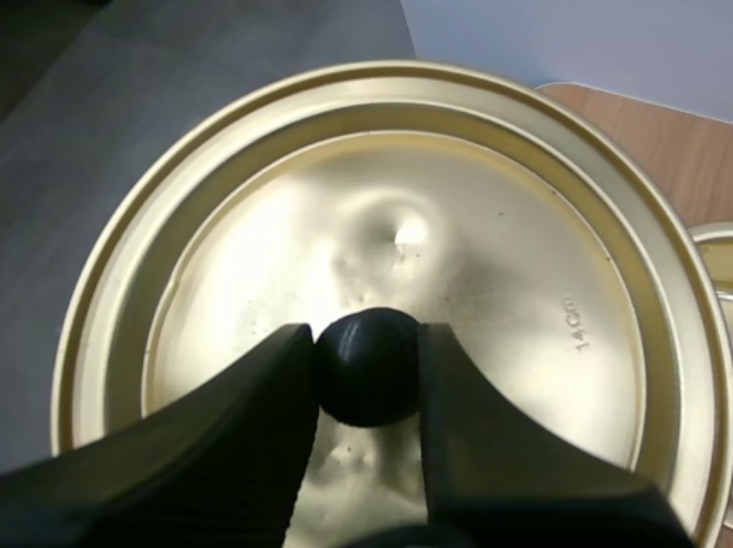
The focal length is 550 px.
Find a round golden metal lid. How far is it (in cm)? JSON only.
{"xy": [435, 193], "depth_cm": 15.1}
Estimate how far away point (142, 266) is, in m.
0.141
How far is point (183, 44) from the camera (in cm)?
164.0
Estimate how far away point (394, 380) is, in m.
0.117
